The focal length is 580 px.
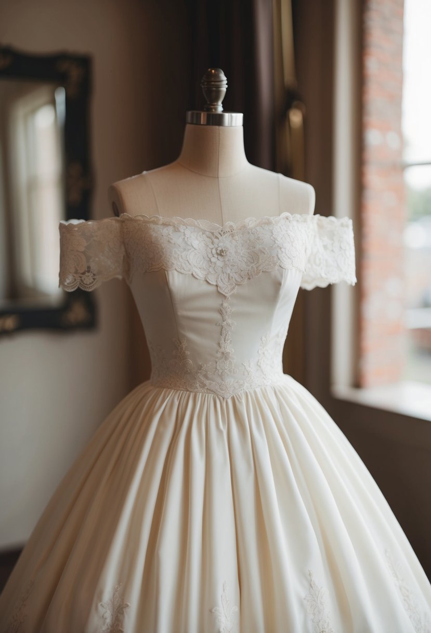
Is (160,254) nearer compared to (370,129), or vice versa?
(160,254)

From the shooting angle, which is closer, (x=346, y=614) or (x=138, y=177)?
(x=346, y=614)

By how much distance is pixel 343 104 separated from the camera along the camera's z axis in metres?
2.14

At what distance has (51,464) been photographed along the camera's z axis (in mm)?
2754

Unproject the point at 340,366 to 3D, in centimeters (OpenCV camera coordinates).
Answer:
(48, 19, 226)

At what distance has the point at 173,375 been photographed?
145 cm

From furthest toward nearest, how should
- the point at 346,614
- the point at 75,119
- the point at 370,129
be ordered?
1. the point at 75,119
2. the point at 370,129
3. the point at 346,614

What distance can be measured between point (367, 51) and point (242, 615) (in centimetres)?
191

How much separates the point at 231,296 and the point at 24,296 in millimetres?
1529

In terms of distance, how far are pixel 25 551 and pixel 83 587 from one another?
41 centimetres

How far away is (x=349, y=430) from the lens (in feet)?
7.25

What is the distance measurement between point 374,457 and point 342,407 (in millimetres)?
217

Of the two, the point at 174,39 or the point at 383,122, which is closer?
the point at 383,122

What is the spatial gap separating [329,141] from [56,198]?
1.25 meters

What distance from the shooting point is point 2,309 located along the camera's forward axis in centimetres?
256

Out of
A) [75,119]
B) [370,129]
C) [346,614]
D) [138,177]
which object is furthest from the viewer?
[75,119]

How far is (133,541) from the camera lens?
1220 millimetres

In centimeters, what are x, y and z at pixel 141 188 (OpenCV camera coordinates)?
(-19, -33, 148)

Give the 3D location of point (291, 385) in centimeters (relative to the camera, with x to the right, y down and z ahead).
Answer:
(20, 18, 152)

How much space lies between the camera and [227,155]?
1.52m

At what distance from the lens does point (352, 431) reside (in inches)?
86.5

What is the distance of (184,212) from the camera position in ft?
4.81

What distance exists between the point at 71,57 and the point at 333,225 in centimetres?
164
